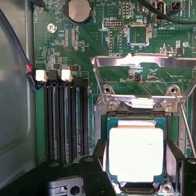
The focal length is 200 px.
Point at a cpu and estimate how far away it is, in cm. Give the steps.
Position in the image: (136, 153)
Opposite edges: (135, 118), (136, 183)
Apparent span = √((136 − 135)² + (183 − 118)²) = 65 px
Real span ≈ 4.7 cm
Depth = focal length × real span / apparent span = 200 × 4.7 / 65 = 14.5 cm
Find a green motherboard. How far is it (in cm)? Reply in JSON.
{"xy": [54, 50], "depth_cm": 17.1}
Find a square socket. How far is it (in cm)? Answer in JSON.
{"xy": [135, 106], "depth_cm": 16.3}
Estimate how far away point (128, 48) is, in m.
0.168
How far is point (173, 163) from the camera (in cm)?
12.2
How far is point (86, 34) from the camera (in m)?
0.169
